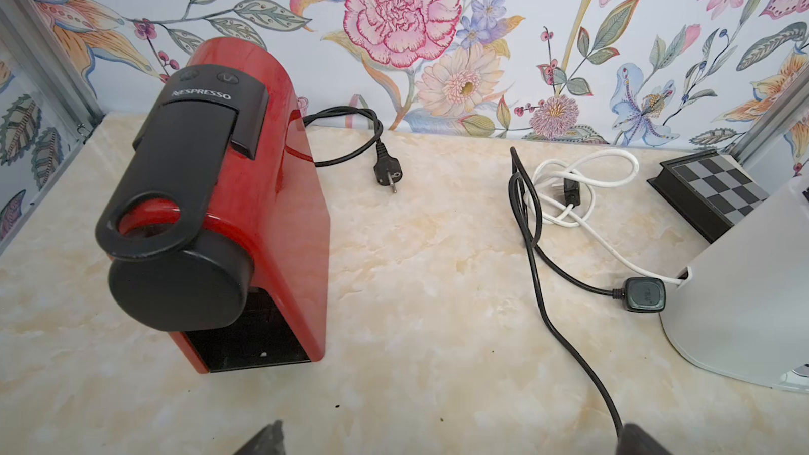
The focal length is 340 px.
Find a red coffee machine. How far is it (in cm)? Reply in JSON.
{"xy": [213, 226], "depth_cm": 17.7}
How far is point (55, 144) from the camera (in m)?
0.457
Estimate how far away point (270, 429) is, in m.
0.088
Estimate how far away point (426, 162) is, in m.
0.531
